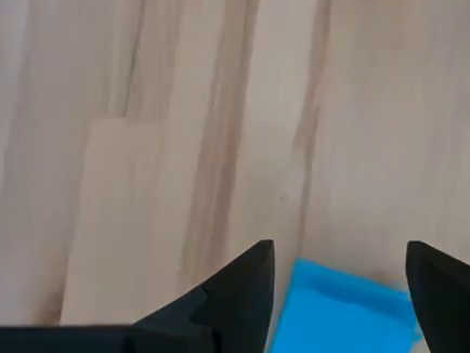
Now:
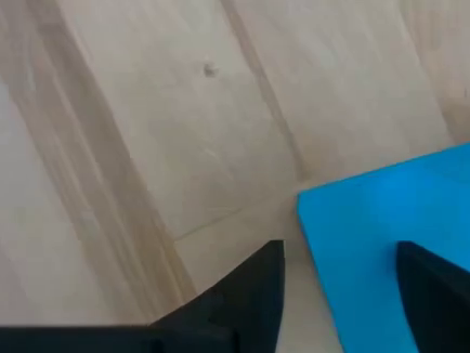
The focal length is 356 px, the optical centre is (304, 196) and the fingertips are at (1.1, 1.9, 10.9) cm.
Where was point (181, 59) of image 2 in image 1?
[274, 187]
